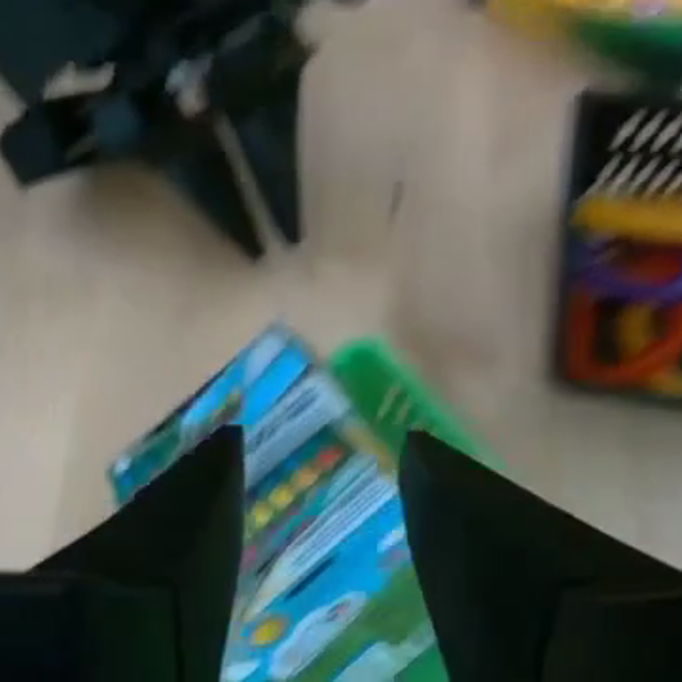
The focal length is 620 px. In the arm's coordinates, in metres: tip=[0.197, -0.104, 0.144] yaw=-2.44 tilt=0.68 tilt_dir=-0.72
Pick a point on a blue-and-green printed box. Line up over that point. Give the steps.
Blue-and-green printed box: pixel (283, 482)
Spot straight below the gripper: (325, 488)
Offset right in the picture ≈ -0.012 m
Offset up in the picture ≈ 0.002 m
Picture right, in the arm's axes = (cos(yaw), sin(yaw)) = (cos(-2.44), sin(-2.44)) = (-0.764, -0.645)
Picture up, in the arm's axes = (-sin(yaw), cos(yaw)) = (0.645, -0.764)
Move = offset right · picture right + offset up · picture up = -0.012 · (-0.764, -0.645) + 0.002 · (0.645, -0.764) = (0.010, 0.006) m
Goal = tip + move = (0.197, -0.104) + (0.010, 0.006) = (0.207, -0.098) m
Distance to move = √(0.010² + 0.006²) = 0.012 m
Already lined up (within 0.02 m)? 0.012 < 0.02, so yes
